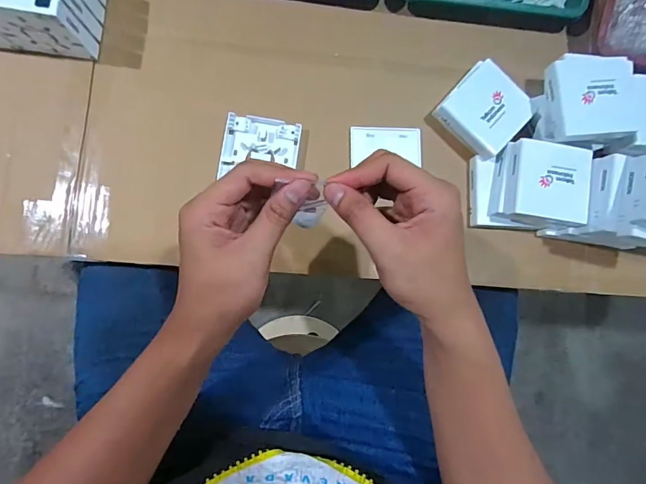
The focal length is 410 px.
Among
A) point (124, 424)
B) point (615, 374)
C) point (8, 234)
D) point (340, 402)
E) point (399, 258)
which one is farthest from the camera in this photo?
point (615, 374)

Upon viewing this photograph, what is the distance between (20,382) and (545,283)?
136.8 centimetres

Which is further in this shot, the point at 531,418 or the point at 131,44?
the point at 531,418

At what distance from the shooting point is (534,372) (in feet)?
4.330

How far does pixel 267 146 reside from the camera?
48.2 cm

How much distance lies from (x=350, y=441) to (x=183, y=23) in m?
0.501

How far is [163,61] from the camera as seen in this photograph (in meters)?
0.488

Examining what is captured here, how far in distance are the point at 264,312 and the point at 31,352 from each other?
66.9 cm

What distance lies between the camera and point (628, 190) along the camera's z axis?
40.5cm

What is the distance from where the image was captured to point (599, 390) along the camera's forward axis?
1.229 meters

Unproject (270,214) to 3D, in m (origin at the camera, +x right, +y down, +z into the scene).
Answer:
(-0.035, -0.019, 0.282)

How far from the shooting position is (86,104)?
0.481m

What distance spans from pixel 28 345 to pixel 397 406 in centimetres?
120.1

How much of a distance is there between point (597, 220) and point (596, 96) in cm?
13.1

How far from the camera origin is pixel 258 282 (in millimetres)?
289

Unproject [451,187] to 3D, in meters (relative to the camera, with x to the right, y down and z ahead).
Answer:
(0.085, -0.036, 0.269)

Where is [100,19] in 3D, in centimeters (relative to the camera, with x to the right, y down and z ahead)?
(-25.6, -25.6, 47.6)

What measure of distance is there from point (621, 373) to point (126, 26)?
1500mm

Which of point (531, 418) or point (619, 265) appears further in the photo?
point (531, 418)

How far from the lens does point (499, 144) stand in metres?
0.460

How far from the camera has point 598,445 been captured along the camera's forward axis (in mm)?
1234

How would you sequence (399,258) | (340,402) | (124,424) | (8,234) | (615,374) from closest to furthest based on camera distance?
(399,258)
(124,424)
(340,402)
(8,234)
(615,374)

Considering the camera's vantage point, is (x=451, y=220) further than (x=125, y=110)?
No
